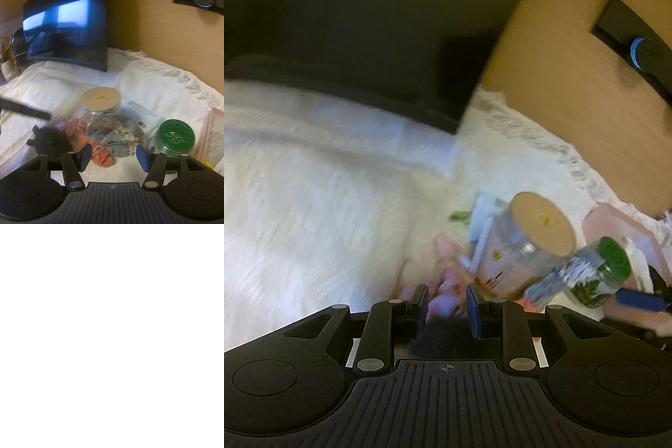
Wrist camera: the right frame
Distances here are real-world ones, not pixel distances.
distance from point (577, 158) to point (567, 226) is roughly 0.224 meters
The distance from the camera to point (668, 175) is 0.417 meters.
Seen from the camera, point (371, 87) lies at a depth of 0.248 meters.
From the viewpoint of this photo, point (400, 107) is 0.264 meters away.
